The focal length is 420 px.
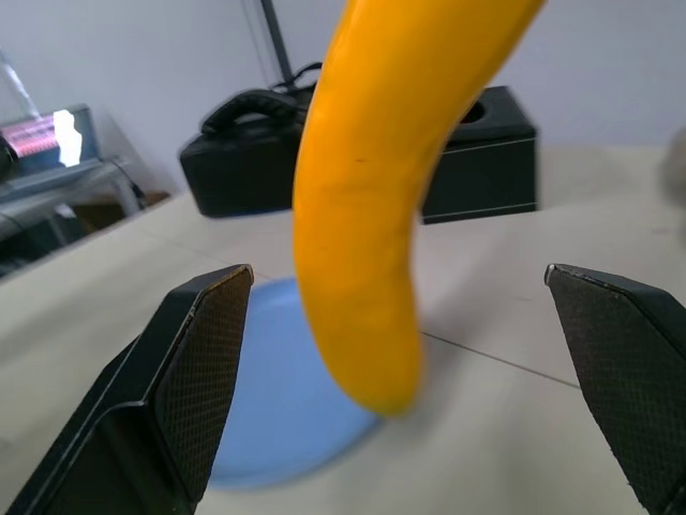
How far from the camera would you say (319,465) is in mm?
230

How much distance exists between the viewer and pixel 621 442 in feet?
0.245

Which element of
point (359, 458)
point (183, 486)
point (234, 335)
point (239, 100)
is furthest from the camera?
point (239, 100)

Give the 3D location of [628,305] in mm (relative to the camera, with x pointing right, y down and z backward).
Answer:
(51, 8, -73)

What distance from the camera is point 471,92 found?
12.9 centimetres

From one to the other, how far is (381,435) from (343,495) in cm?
3.9

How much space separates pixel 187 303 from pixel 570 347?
0.081 meters

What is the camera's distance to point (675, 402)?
62mm

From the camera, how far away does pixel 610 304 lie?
7.8 cm

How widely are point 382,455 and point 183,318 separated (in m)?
0.192

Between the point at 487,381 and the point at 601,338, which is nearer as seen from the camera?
the point at 601,338

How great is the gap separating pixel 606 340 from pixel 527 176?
0.364 m

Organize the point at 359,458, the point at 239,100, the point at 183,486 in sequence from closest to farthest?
1. the point at 183,486
2. the point at 359,458
3. the point at 239,100

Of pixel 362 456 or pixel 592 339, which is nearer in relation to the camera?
pixel 592 339

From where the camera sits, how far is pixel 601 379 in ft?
0.265

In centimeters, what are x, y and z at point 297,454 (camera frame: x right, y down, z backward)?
(-2.2, 11.0, -23.5)

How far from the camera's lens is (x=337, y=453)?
23.2 cm

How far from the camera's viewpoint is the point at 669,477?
2.53 inches

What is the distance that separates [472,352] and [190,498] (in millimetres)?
240

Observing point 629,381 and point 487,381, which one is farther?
point 487,381

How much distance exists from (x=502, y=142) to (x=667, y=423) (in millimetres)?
367

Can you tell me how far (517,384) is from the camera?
0.809 feet

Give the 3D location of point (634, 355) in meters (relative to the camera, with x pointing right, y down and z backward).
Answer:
(0.051, 0.017, -0.072)
